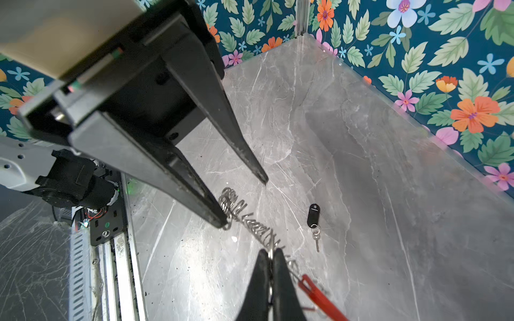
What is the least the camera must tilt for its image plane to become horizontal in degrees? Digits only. 29
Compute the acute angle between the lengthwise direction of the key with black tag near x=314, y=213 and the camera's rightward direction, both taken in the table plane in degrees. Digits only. 85
